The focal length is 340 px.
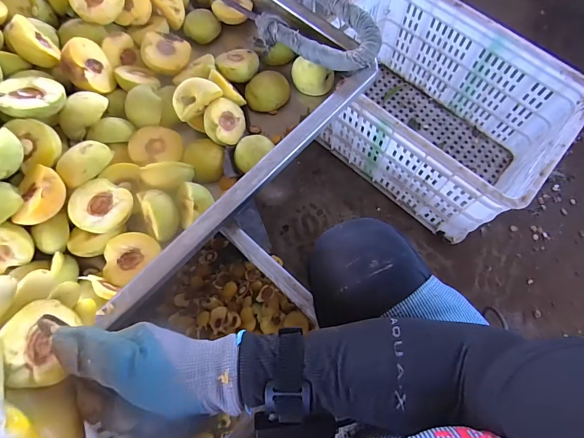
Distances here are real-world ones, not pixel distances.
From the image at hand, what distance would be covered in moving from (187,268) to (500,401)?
68.6cm

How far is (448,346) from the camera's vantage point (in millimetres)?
270

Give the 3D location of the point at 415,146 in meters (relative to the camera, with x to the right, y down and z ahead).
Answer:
(0.237, -0.139, 0.629)

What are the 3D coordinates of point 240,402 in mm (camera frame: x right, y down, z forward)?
(-38, 140, 274)

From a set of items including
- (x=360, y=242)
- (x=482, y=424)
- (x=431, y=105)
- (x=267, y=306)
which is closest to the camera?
(x=482, y=424)

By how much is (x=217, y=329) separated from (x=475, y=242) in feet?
2.11

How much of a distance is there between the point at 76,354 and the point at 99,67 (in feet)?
1.14

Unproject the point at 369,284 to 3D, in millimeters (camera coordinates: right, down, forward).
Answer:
(75, 62, 326)

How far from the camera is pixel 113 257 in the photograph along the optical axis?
1.263 feet

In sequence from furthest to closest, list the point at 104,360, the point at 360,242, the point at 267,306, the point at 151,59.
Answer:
the point at 267,306, the point at 151,59, the point at 360,242, the point at 104,360

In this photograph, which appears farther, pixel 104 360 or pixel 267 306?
pixel 267 306

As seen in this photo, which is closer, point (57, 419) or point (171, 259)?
point (57, 419)

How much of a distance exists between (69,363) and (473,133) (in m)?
1.01

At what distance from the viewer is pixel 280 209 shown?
33.83 inches

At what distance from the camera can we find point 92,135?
0.42 m

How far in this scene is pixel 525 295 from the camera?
810 millimetres

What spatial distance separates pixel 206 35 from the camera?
516mm

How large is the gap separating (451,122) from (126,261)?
902mm

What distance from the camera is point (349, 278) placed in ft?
1.08

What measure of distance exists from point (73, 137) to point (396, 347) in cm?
42.5

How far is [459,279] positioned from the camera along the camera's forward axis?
0.81 meters

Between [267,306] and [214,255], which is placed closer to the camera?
[267,306]

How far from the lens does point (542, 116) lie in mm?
773
